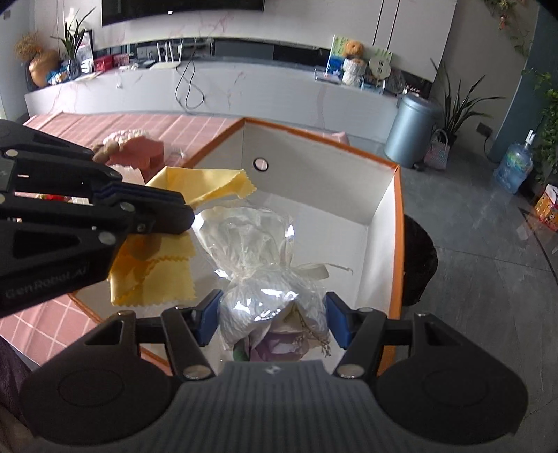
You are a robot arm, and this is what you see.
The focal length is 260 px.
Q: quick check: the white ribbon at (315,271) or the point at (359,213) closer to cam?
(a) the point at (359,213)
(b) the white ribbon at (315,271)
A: (b)
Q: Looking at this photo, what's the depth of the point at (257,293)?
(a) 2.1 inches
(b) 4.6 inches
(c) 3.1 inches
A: (b)
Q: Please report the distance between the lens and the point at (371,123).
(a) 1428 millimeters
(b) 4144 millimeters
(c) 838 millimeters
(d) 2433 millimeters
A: (a)
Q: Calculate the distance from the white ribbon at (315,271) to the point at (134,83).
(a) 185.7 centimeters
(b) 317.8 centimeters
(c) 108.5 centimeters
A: (a)
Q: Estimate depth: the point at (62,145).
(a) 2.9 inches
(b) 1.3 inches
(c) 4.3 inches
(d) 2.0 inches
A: (c)
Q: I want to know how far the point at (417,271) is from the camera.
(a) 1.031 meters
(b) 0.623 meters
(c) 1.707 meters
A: (b)
